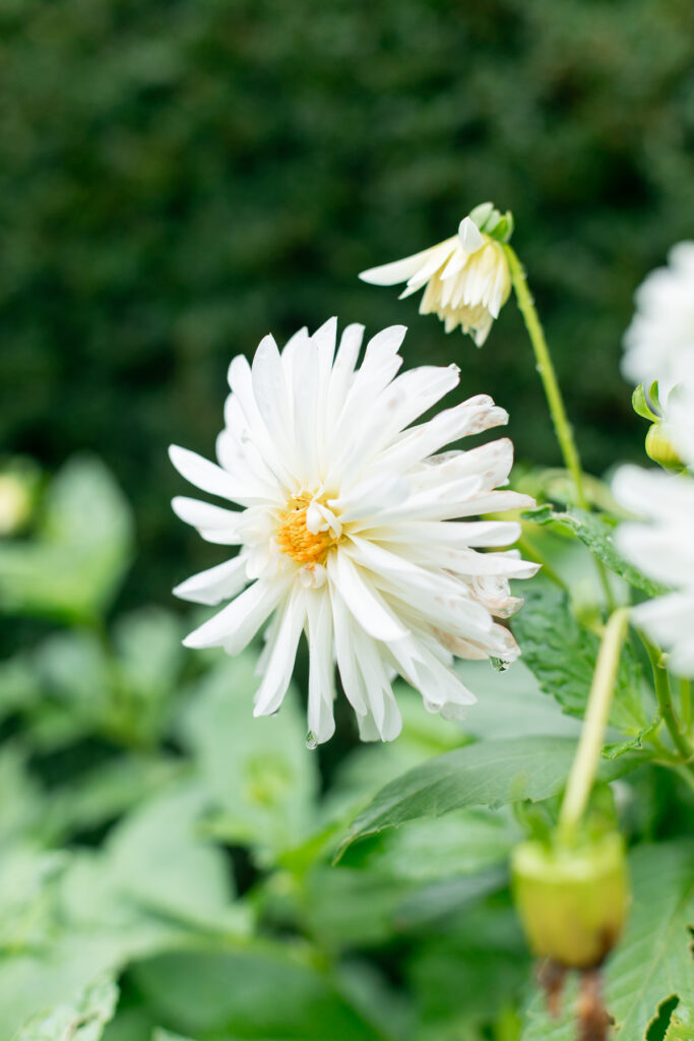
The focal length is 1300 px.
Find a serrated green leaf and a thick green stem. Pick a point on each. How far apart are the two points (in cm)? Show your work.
Serrated green leaf: pixel (470, 781), depth ~ 33.6 cm
Thick green stem: pixel (548, 373), depth ~ 36.3 cm
Offset in the image plane ~ 11.1 cm
Depth offset = 36.3 - 33.6 = 2.7 cm
Total distance = sqrt(offset in the image plane**2 + depth offset**2) = sqrt(11.1**2 + 2.7**2) = 11.4 cm
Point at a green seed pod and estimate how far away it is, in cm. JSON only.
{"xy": [571, 899], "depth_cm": 25.0}
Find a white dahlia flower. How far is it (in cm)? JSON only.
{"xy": [355, 528], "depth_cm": 32.6}
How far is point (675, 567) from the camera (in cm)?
25.6
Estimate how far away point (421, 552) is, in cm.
31.7
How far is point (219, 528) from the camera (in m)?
0.344
